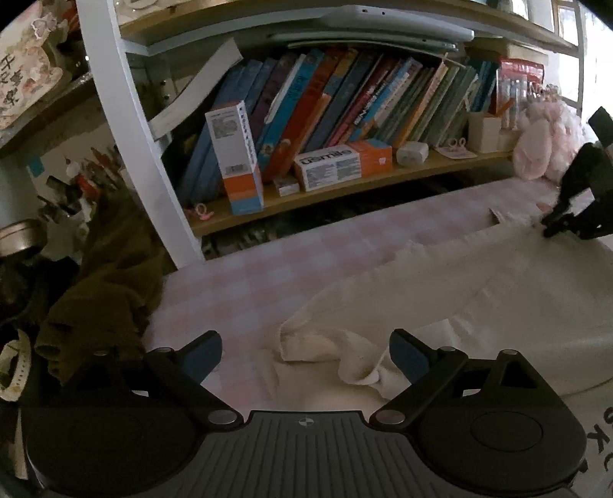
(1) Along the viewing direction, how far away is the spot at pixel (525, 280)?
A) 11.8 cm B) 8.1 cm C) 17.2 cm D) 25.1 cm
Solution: D
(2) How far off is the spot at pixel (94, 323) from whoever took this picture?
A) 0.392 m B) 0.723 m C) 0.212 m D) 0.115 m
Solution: C
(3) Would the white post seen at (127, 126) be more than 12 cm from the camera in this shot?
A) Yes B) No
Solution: A
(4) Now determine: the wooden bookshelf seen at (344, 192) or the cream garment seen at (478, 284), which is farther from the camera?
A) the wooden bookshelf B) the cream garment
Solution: A
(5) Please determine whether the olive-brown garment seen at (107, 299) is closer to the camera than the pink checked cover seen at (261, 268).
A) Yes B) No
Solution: A
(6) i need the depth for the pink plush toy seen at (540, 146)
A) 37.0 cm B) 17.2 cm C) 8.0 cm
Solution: A
